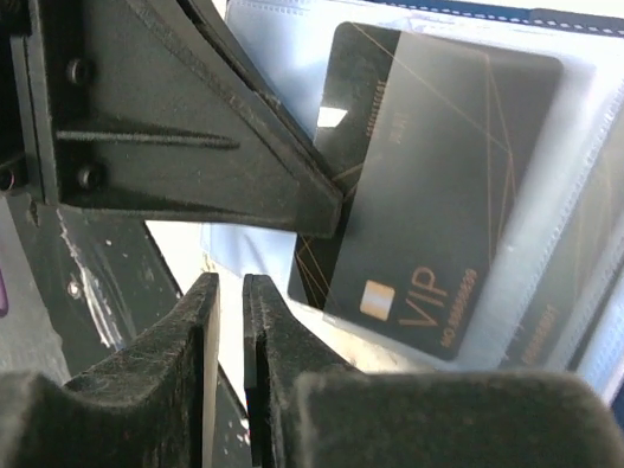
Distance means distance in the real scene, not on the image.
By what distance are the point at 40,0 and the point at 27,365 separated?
12.87 inches

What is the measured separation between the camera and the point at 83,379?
71 mm

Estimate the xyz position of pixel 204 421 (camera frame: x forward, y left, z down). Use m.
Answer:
(0.096, 0.020, 0.035)

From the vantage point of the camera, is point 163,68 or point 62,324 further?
point 62,324

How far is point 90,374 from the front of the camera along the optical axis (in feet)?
0.239

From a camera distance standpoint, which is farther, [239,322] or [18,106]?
[239,322]

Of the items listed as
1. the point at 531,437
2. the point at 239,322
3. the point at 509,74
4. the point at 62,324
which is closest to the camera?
the point at 531,437

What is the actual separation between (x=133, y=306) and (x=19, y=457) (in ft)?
0.835

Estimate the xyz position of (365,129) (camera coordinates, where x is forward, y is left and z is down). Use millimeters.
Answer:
(145, -15, -29)

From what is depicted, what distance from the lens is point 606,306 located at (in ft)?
0.412

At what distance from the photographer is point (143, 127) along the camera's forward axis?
0.449ft

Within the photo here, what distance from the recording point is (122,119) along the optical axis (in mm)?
137

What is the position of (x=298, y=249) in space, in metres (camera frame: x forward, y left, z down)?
(0.169, 0.005, 0.005)

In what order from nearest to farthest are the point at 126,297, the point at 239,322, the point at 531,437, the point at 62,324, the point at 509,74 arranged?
the point at 531,437 < the point at 509,74 < the point at 239,322 < the point at 126,297 < the point at 62,324

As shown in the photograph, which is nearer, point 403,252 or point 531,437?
point 531,437

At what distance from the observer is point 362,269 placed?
6.11 inches

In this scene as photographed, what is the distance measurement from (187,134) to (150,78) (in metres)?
0.017

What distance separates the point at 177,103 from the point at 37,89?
0.036 m

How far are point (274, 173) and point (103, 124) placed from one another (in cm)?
4.9

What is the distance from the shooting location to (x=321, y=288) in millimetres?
165

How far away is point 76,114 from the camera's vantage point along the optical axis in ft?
0.438

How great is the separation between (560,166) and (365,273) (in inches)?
2.29

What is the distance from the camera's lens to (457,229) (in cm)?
14.1
